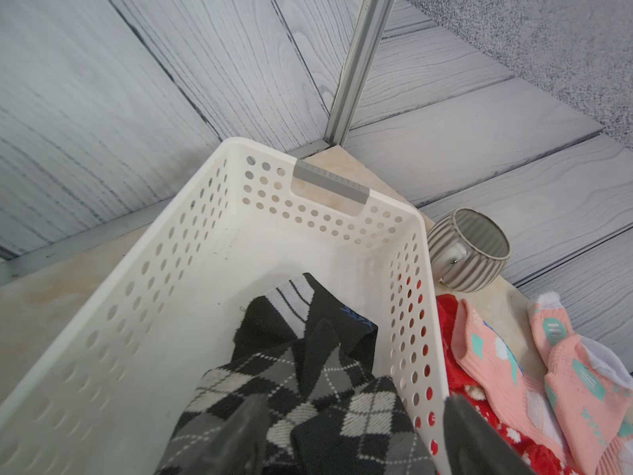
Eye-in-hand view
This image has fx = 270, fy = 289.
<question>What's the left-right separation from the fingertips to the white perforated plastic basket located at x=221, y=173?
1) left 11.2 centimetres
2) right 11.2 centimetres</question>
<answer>1</answer>
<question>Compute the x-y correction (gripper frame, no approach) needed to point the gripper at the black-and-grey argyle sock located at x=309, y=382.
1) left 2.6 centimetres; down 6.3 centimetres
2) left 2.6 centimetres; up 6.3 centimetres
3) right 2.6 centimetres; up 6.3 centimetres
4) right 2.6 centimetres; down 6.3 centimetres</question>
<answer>1</answer>
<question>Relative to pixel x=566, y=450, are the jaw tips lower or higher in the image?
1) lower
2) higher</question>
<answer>2</answer>
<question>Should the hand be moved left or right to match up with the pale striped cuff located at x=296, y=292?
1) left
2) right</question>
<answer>1</answer>
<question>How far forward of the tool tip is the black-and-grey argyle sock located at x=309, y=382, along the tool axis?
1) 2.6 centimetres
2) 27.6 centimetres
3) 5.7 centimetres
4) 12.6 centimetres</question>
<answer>3</answer>
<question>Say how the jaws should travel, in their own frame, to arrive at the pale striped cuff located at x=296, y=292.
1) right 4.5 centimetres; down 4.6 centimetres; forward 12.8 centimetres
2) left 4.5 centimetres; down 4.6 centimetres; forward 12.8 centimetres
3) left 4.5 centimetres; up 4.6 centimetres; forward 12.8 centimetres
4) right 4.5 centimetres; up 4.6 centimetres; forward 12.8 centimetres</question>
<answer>2</answer>
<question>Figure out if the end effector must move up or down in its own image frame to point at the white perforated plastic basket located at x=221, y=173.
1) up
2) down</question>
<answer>1</answer>
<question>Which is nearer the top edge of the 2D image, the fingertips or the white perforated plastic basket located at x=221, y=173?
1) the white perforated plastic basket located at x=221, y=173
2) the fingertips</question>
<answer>1</answer>
